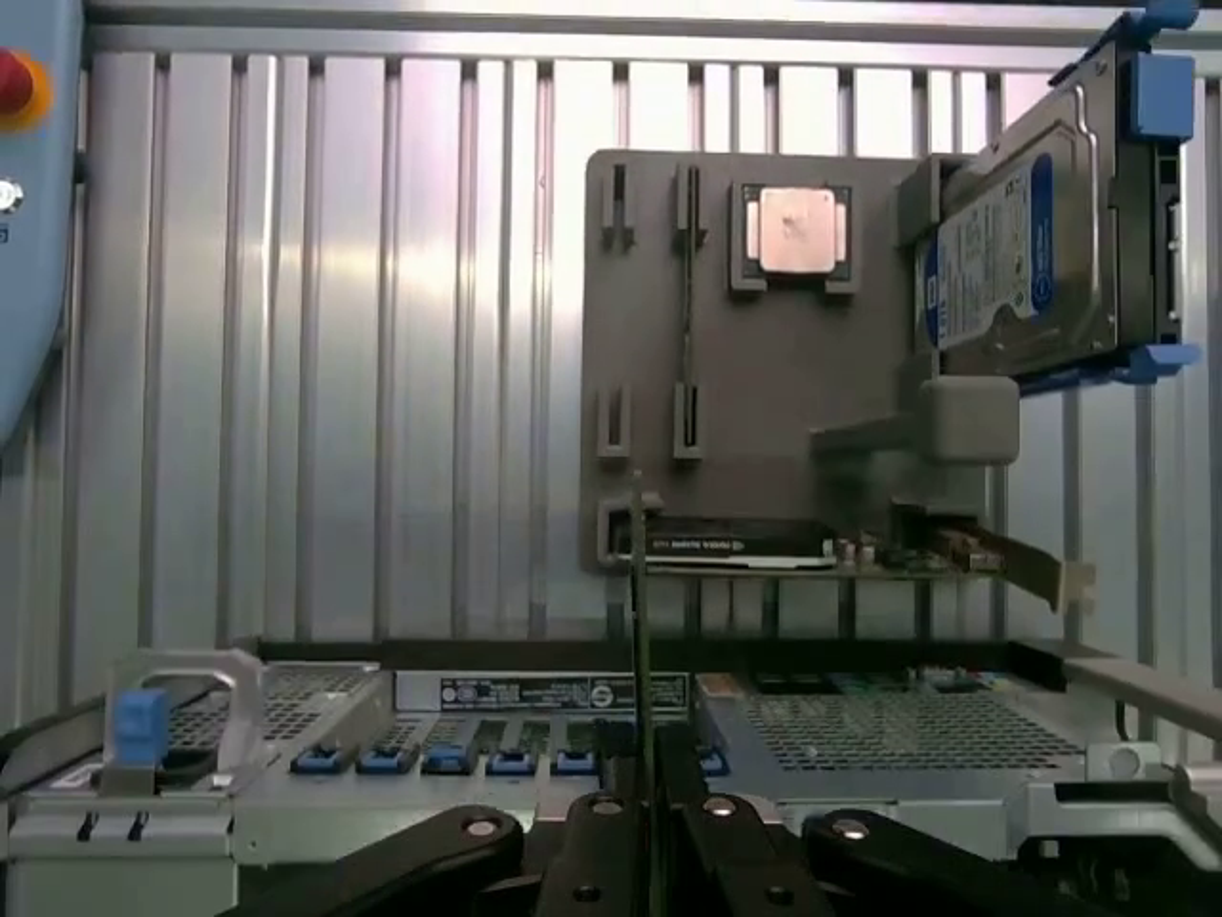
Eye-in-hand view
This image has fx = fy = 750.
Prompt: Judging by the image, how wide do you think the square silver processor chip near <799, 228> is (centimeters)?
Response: 4

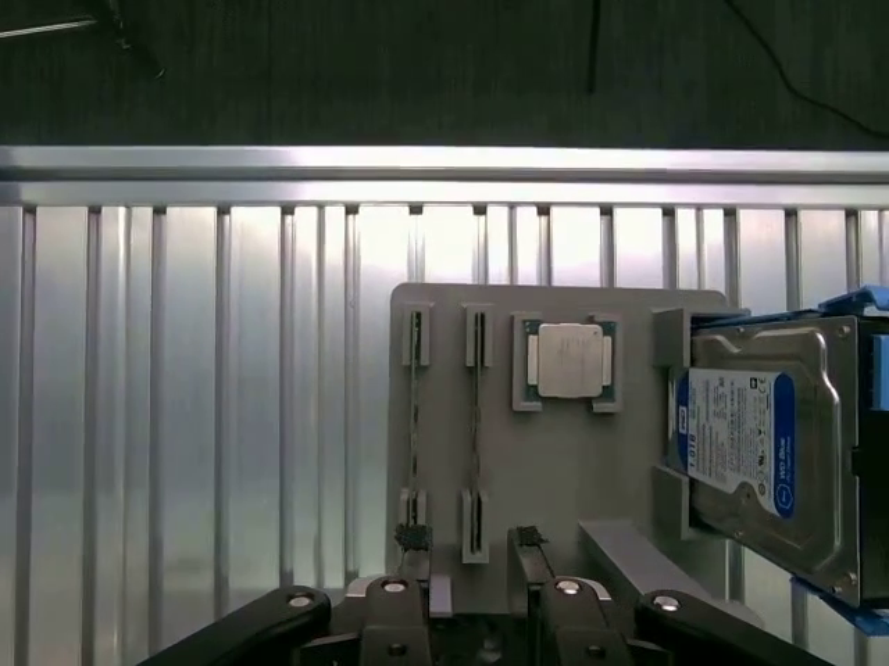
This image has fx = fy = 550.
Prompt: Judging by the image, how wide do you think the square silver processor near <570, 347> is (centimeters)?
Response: 4

